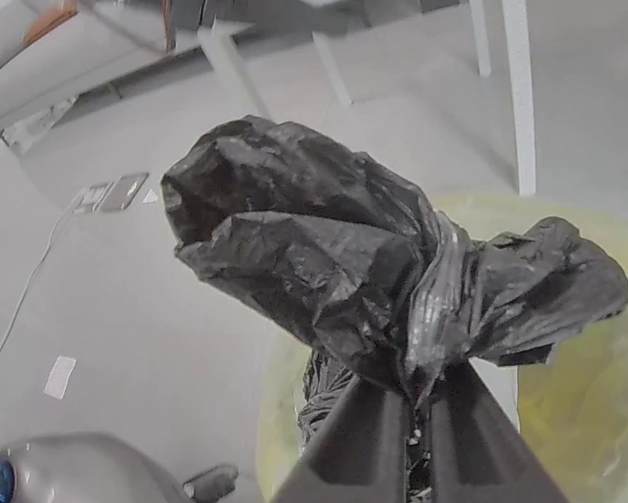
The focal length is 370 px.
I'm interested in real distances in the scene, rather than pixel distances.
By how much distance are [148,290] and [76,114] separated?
1558 mm

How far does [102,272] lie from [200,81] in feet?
2.695

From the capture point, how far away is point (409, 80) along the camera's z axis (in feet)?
2.615

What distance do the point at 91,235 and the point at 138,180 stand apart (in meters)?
0.193

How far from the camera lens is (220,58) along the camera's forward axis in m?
0.408

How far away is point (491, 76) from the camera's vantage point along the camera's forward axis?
26.70 inches

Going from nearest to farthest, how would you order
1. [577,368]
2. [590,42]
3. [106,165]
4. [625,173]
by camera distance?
[577,368]
[625,173]
[590,42]
[106,165]

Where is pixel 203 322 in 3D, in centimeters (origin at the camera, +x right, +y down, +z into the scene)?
(-18.1, 11.8, 63.1)

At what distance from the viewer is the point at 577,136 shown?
0.497m

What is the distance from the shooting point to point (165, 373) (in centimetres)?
60.3

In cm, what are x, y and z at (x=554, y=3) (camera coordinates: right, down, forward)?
(67.7, -69.8, 75.7)

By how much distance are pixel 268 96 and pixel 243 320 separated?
2.286ft

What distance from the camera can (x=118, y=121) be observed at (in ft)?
4.578

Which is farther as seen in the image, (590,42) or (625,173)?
(590,42)

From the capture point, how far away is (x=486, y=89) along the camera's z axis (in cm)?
66.2

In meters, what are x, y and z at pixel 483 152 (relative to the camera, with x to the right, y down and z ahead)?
(0.287, -0.162, 0.576)

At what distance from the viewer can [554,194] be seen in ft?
1.543

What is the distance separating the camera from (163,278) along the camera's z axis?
735mm

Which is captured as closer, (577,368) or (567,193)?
(577,368)

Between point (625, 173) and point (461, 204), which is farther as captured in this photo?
point (625, 173)

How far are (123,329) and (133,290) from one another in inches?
3.20

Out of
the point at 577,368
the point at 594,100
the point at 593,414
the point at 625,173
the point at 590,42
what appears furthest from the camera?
the point at 590,42

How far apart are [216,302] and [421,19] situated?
3.262ft
